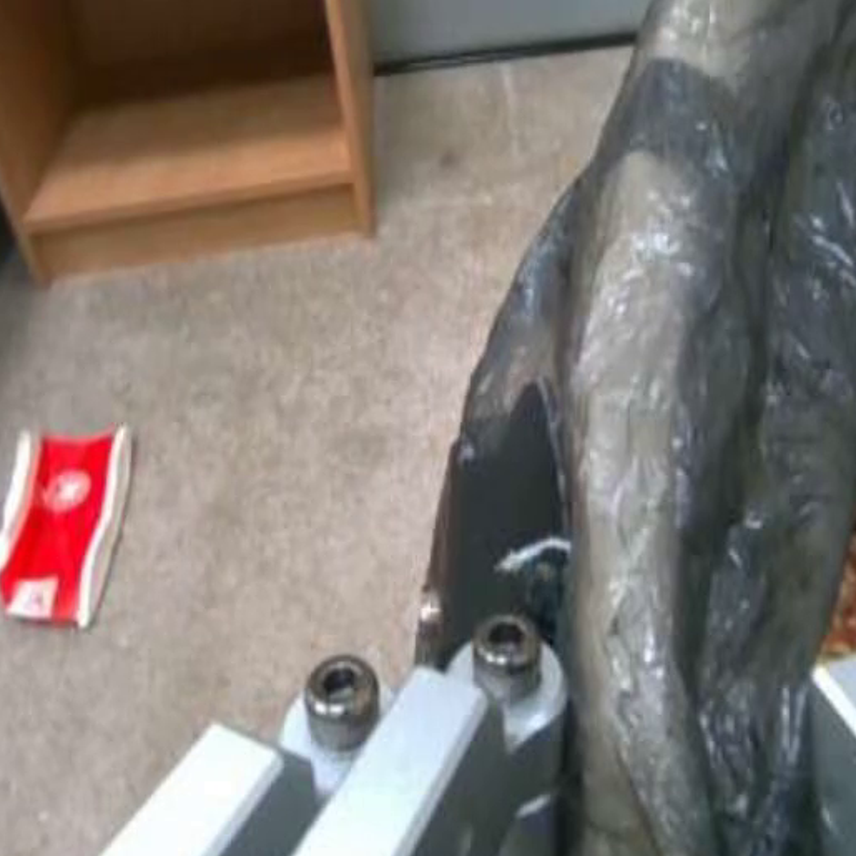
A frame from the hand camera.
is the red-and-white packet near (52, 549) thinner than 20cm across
yes
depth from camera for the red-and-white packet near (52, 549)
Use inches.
about 27.1in
